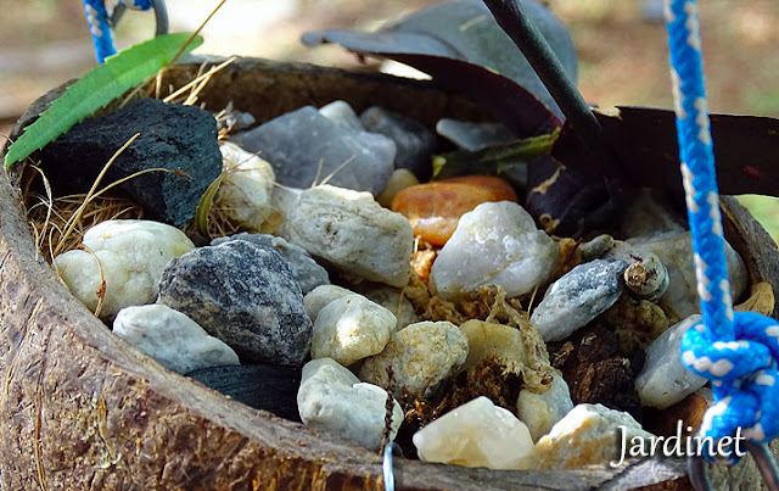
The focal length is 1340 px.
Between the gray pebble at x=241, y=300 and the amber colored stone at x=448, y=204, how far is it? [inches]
The distance is about 2.4 inches.
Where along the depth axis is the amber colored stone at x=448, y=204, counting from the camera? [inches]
Approximately 10.2 inches.
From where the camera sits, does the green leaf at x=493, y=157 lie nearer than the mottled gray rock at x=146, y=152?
No
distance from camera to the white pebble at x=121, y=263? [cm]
Its depth is about 21.9 centimeters.
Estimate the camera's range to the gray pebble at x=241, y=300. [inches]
Maybe 8.3 inches.
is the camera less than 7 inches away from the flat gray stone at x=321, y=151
No
